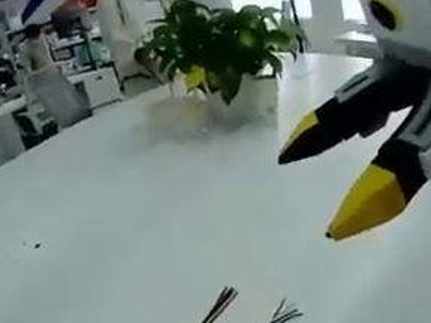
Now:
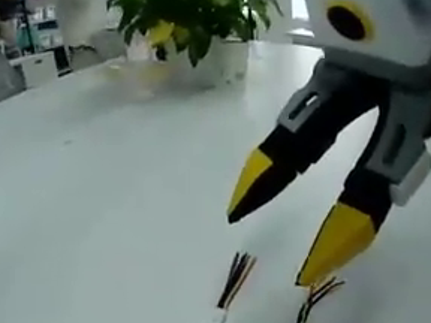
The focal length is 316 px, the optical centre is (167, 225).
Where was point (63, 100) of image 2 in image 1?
[115, 135]
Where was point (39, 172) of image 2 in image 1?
[94, 209]
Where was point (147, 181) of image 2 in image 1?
[174, 222]
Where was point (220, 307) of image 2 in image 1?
out of view
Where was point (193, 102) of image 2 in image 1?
[228, 138]
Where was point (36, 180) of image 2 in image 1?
[91, 216]
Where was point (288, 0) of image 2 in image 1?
[336, 2]
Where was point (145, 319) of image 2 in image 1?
out of view
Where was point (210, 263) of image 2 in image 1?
[205, 292]
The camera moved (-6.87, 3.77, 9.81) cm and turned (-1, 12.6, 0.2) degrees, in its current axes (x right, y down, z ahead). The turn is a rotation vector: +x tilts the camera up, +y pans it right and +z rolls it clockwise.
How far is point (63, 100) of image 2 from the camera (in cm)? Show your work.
Match in image 1: (115, 135)
Lens distortion: too large to triangulate
Depth by eye ≈ 73.8 cm
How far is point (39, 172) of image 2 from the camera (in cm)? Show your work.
Match in image 1: (94, 209)
Lens distortion: too large to triangulate
Depth by eye ≈ 41.4 cm
